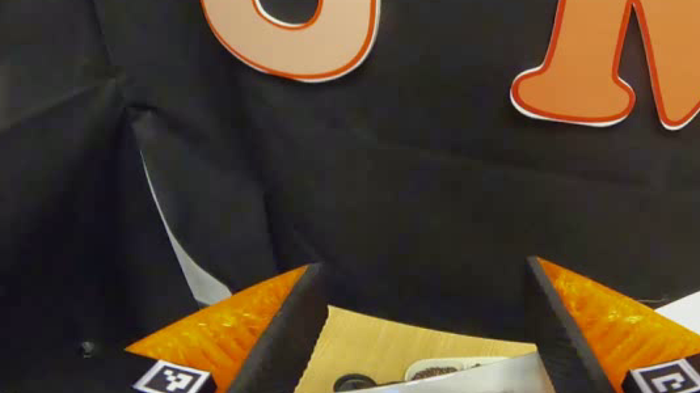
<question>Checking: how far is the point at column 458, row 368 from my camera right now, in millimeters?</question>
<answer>~510 millimeters.</answer>
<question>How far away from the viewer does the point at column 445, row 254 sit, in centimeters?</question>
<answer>~50.8 centimeters.</answer>
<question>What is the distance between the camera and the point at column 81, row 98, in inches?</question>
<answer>~22.2 inches.</answer>
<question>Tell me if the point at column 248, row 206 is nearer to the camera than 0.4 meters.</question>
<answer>No.</answer>
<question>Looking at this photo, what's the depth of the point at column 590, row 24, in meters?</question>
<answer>~0.273 meters.</answer>
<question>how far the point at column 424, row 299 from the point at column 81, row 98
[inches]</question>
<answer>~24.8 inches.</answer>
